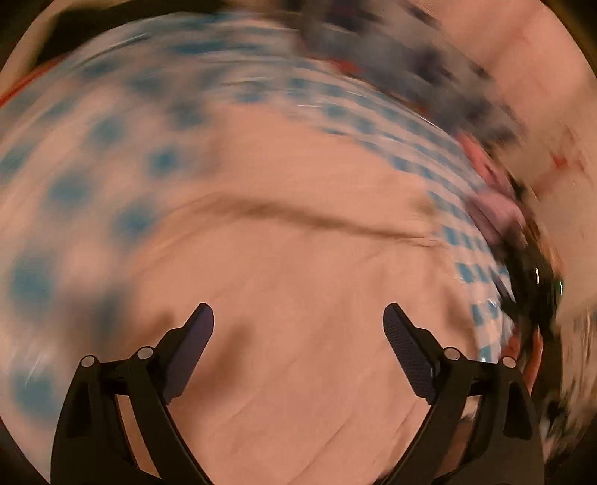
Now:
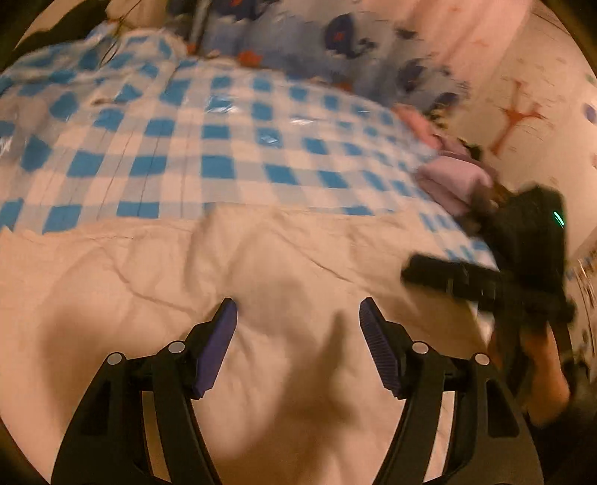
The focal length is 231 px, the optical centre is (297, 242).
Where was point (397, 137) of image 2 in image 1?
[459, 166]
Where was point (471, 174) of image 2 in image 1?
[509, 210]
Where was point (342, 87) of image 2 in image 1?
[420, 108]
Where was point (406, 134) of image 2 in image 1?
[465, 163]
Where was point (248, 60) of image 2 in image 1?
[348, 69]
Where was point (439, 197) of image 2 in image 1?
[480, 224]
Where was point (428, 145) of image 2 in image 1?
[480, 175]
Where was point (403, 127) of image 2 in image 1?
[464, 157]
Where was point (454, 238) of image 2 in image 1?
[485, 259]
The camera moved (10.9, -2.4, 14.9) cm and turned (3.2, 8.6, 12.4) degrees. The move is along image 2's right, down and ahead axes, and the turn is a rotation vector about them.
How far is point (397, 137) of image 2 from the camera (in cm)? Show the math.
Match in image 1: (459, 166)
Lens distortion: too large to triangulate
Depth ≈ 69.6 cm
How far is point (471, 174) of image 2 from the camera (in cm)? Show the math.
Match in image 1: (509, 210)
Lens distortion: too large to triangulate
Depth ≈ 57.1 cm
